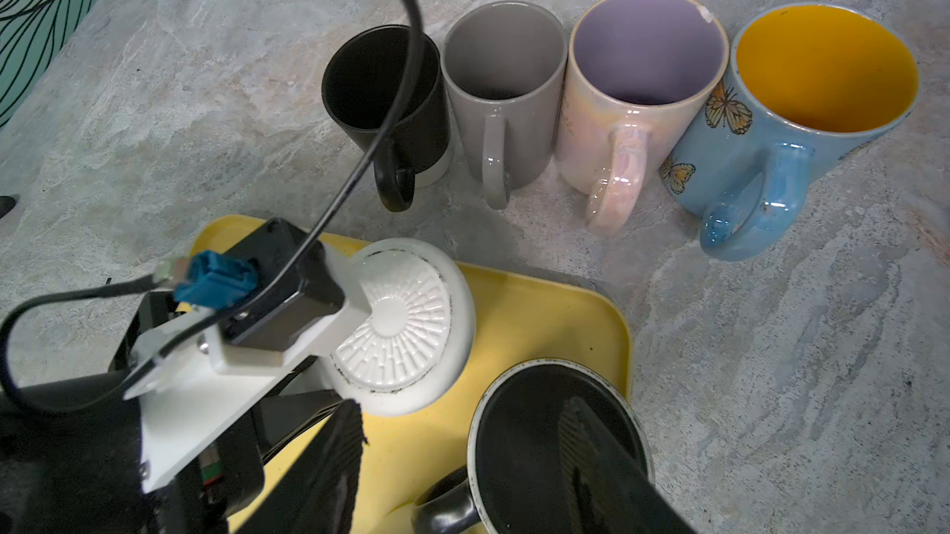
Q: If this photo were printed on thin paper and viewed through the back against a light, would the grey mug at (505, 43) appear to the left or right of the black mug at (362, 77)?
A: left
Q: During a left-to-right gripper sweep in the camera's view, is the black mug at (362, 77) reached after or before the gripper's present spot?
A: before
